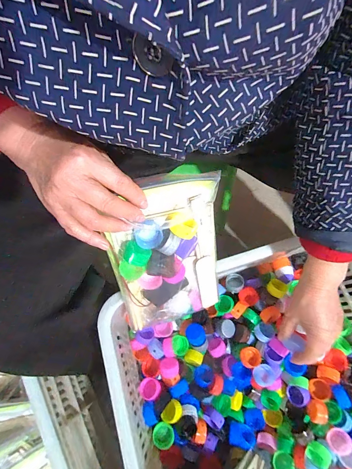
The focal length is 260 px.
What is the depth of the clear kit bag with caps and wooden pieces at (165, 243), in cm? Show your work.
Edges: (162, 174), (162, 322)
True size ≈ 18.9 cm
Size in pixels = 322 − 174 = 148 px
Distance = focal length × true size / size in pixels = 260 × 18.9 / 148 = 33.2 cm
